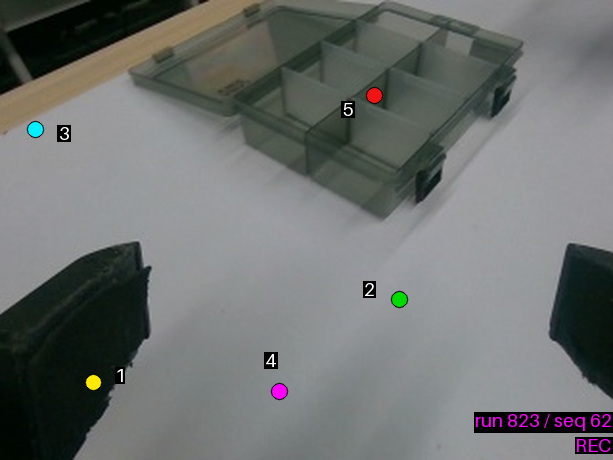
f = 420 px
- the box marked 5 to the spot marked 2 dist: 0.16 metres
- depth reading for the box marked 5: 0.31 metres
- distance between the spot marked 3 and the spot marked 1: 0.34 metres
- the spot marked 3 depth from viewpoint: 0.34 metres
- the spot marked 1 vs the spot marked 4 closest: the spot marked 1
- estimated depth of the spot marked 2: 0.23 metres
